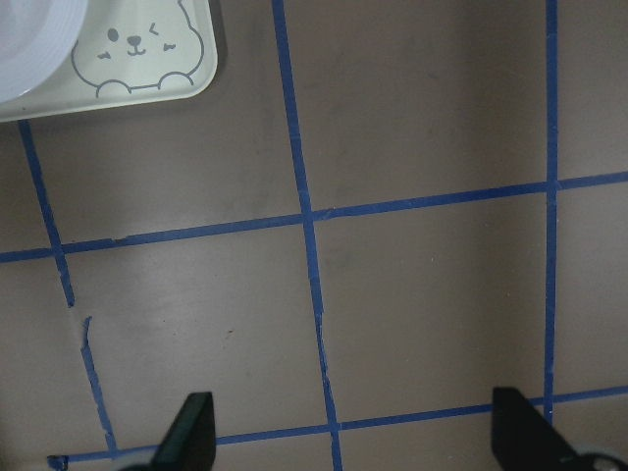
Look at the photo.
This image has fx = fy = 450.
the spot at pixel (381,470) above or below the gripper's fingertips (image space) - below
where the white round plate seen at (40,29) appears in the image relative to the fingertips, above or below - above
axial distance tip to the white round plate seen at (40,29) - 23.9 centimeters
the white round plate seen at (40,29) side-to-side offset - left: 24.4 centimeters
